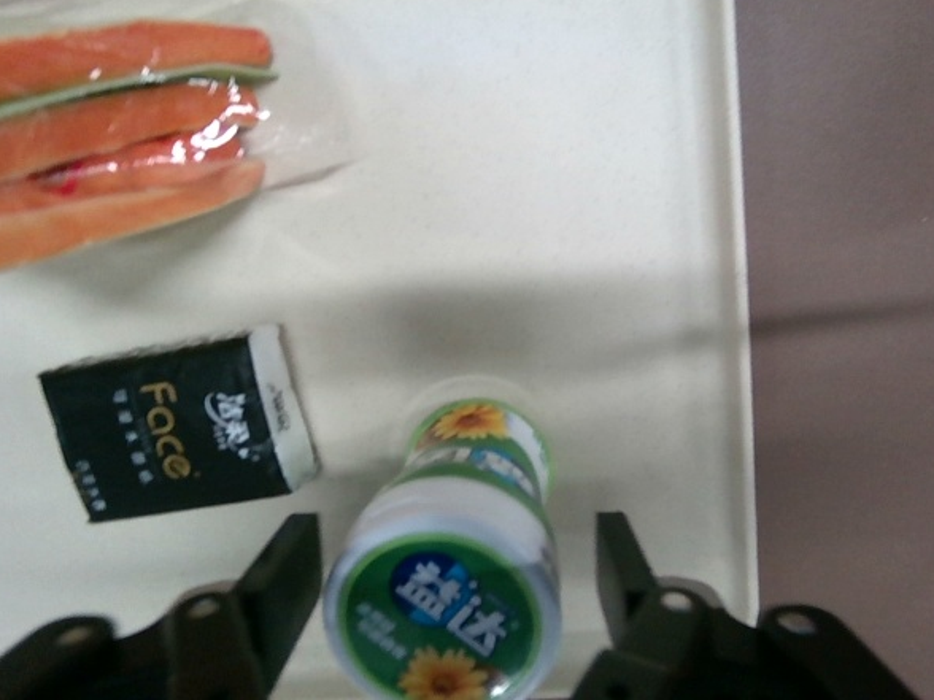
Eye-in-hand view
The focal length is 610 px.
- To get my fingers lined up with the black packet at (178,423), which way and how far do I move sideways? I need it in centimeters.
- 9 centimeters to the left
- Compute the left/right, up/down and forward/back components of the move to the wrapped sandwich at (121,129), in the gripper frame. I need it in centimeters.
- 8 centimeters to the left, then 10 centimeters up, then 1 centimeter forward
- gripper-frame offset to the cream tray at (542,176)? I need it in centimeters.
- 2 centimeters to the right, then 9 centimeters up, then 5 centimeters forward
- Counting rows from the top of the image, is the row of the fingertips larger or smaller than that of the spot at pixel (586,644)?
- smaller
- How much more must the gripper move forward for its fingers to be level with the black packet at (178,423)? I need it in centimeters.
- about 4 centimeters
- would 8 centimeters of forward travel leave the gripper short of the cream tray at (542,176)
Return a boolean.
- false
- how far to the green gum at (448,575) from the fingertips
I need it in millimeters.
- about 25 millimeters
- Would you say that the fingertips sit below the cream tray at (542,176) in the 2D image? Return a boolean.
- true
